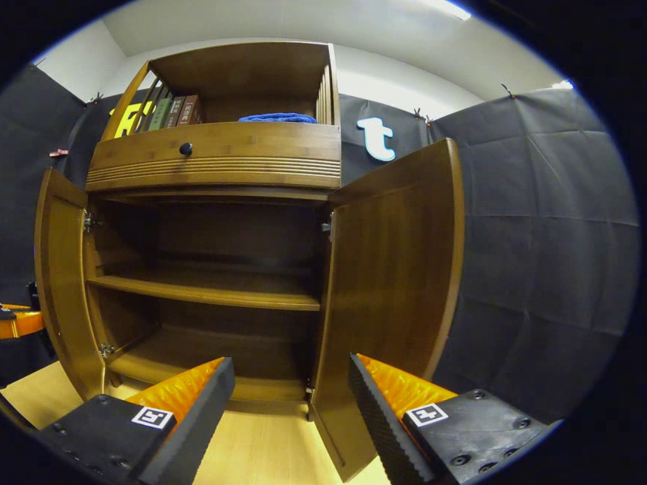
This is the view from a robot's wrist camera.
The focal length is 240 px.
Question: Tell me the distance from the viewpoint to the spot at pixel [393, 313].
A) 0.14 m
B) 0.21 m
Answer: B

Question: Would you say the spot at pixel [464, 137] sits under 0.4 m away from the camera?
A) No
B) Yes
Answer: A

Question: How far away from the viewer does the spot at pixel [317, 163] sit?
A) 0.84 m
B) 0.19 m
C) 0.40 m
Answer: C

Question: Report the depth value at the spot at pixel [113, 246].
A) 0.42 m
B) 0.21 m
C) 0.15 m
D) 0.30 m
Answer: A

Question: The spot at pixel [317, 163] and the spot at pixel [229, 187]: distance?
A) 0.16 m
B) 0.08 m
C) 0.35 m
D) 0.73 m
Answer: A

